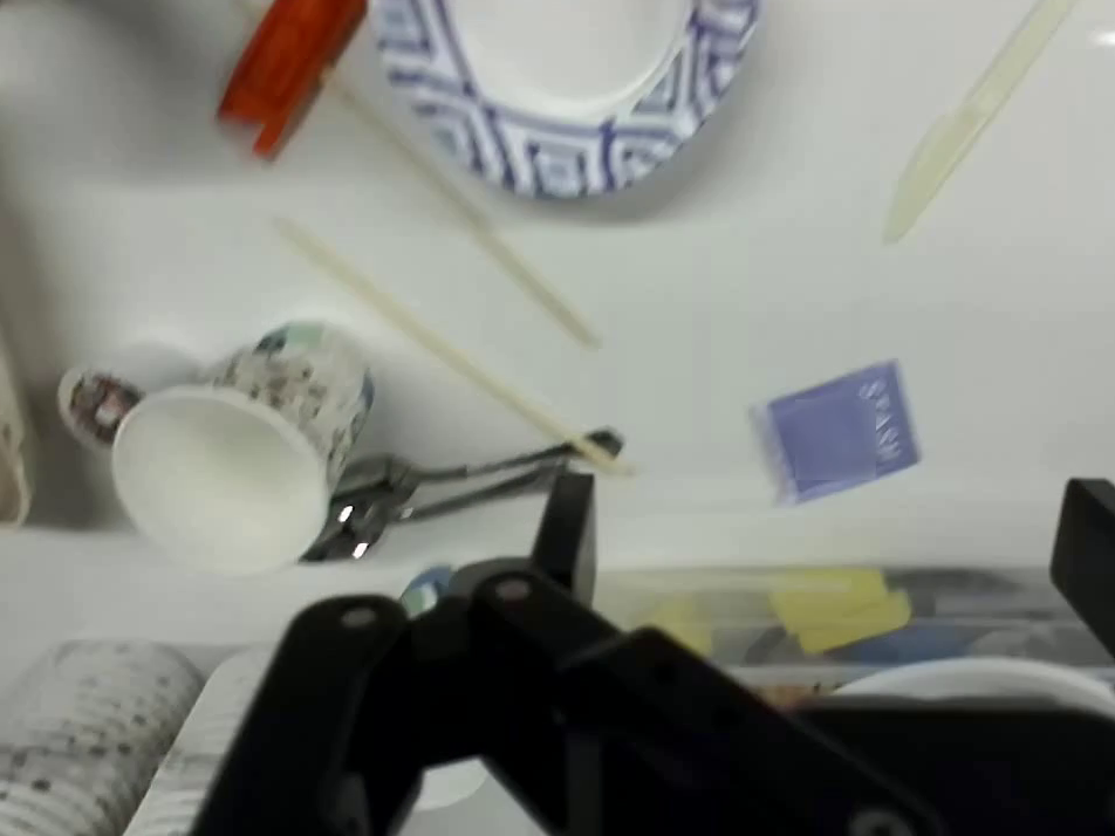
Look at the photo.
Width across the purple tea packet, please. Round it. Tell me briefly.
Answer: Maybe 8 cm.
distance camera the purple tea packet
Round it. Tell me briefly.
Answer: Looks like 46 cm.
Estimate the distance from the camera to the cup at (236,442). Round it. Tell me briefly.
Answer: About 36 cm.
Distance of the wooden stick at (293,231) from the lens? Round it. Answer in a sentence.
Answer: It's about 42 cm away.
